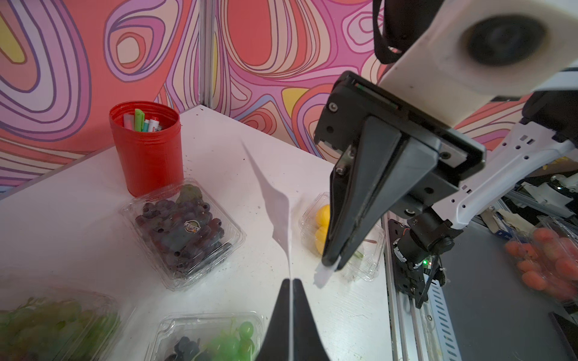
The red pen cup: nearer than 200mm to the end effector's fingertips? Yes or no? No
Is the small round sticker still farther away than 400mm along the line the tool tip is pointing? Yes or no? No
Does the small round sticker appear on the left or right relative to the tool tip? That's left.
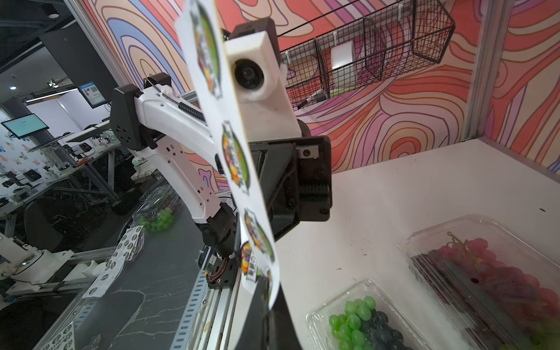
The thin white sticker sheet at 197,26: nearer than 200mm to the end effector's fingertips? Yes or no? Yes
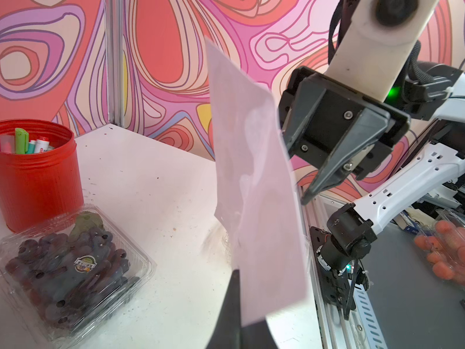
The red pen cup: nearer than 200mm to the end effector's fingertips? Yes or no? No
